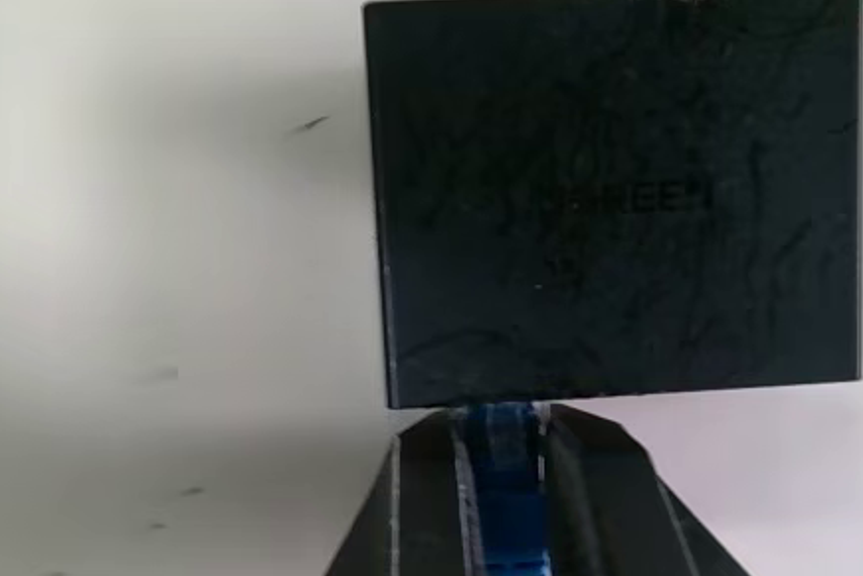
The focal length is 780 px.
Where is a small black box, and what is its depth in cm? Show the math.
Pixel: (618, 175)
Endpoints: (377, 205), (857, 182)
Apparent size = sqrt((857 - 377)^2 + (205 - 182)^2) = 481 px
Real size ≈ 4.8 cm
Depth = focal length * real size / apparent size = 780 * 4.8 / 481 = 7.8 cm
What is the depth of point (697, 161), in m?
0.08
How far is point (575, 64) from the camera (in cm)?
7.6
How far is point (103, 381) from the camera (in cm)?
10.0
